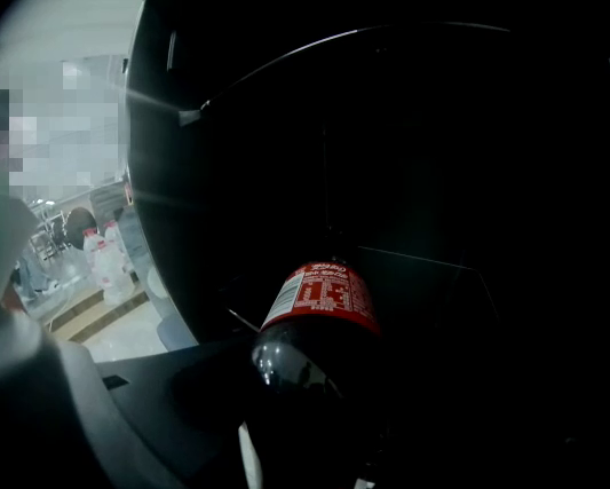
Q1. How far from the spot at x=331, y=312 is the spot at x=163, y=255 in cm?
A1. About 16.8 centimeters, straight-line.

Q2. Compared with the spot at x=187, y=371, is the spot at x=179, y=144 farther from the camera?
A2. yes

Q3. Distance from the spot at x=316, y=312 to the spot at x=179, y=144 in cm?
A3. roughly 18.8 centimeters

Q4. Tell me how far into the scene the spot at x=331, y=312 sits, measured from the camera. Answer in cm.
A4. It's about 9.3 centimeters away.

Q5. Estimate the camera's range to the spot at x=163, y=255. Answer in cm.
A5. I'd say 14.9 centimeters.

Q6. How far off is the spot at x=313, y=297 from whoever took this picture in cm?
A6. Close to 10.2 centimeters.

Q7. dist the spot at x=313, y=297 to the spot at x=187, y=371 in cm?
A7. About 8.0 centimeters.

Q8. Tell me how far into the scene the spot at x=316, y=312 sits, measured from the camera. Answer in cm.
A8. 9.3 centimeters, roughly.

